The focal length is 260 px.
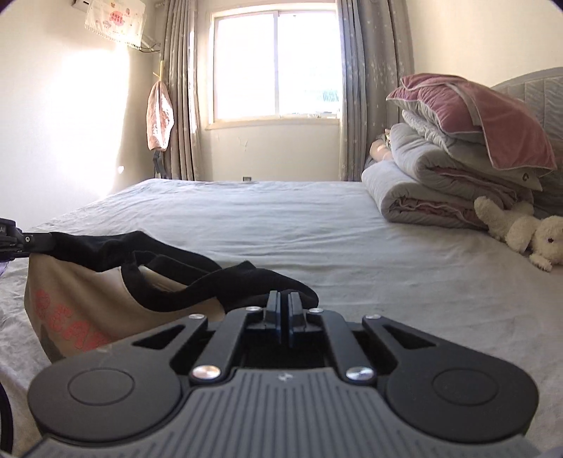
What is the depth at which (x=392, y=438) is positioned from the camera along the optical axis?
0.035 metres

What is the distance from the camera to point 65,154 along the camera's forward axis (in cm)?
135.0

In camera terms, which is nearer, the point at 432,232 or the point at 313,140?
the point at 432,232

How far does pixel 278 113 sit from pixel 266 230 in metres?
2.113

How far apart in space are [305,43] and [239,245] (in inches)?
100.26

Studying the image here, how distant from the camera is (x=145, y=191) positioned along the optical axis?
135.8 centimetres

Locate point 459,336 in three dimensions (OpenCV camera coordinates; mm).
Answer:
(236, 135, 273)

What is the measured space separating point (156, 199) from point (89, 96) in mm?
1368

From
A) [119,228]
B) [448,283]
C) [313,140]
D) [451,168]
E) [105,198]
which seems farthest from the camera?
[313,140]

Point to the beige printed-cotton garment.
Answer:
(81, 299)

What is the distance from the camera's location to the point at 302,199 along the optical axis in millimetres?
1025

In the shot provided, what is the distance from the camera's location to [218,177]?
2607 millimetres

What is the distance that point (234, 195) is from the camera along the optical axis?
117.0 centimetres

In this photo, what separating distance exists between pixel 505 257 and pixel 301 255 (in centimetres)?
49.5

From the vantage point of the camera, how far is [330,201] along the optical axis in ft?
3.301

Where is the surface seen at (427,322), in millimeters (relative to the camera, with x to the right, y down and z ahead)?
(202, 122, 311)

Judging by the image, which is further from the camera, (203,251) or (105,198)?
(105,198)

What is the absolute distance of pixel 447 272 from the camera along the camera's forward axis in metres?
0.433
